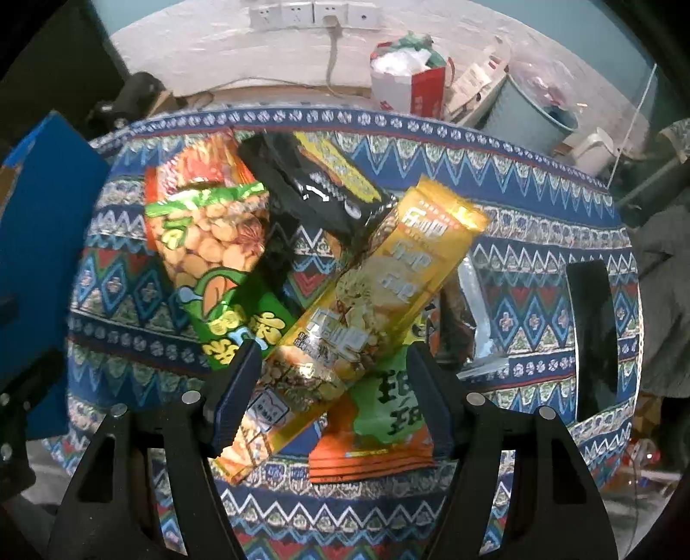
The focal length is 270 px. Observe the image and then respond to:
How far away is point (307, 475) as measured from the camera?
14.5 centimetres

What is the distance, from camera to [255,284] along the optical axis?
146 millimetres

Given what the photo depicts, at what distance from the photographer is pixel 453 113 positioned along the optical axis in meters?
0.573

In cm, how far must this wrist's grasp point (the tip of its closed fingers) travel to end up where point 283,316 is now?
4.4

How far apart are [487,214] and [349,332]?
0.546 feet

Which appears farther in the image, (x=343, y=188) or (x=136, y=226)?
(x=136, y=226)

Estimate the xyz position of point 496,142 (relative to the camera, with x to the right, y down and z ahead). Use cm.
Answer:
(15.4, -12.9, 19.4)

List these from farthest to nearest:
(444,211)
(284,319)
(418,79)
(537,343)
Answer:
(418,79) → (537,343) → (284,319) → (444,211)

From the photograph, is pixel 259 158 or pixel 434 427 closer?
pixel 434 427

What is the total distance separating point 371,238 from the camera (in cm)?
12.2

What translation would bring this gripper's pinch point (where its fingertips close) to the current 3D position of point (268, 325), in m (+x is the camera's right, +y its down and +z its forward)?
(-0.038, -0.010, 0.015)

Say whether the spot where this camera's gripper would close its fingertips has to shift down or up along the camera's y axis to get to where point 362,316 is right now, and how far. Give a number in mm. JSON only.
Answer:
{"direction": "up", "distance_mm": 20}

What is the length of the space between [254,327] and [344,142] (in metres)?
0.160

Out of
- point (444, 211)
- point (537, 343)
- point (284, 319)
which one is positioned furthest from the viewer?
point (537, 343)

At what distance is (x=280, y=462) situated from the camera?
0.149 meters

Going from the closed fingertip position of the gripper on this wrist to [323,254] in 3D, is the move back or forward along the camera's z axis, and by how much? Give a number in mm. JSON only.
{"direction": "forward", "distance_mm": 62}

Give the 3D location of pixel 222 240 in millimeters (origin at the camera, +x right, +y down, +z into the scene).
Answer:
(-62, -21, 138)

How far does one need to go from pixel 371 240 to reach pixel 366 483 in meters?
0.161

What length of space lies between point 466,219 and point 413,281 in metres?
0.041

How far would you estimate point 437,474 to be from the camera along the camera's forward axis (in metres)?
0.144

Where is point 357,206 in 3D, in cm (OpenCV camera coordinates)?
(1.1, -3.3, 12.1)

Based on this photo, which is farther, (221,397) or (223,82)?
(223,82)

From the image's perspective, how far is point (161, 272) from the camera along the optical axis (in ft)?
0.579

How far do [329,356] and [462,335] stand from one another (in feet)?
0.339

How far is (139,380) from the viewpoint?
15.2 cm

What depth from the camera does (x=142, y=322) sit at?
164 millimetres

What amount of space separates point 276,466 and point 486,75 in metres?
0.834
